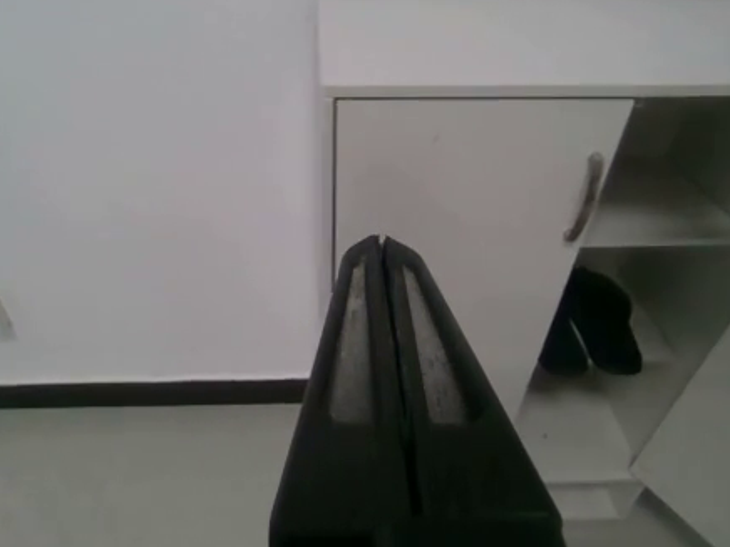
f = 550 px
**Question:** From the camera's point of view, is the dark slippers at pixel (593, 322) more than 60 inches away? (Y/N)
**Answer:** N.

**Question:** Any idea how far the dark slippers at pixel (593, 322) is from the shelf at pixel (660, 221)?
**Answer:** Around 7.3 inches.

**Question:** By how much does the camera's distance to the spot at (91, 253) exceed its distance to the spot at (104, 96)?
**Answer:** Around 5.5 inches.

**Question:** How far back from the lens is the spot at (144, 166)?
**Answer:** Around 27.5 inches.

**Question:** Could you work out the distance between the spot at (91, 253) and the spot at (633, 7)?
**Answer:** Around 29.1 inches.

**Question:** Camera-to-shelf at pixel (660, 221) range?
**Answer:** Around 24.4 inches.

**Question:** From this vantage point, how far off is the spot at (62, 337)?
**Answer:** Around 34.5 inches.

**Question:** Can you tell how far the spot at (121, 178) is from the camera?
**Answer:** Around 27.8 inches.

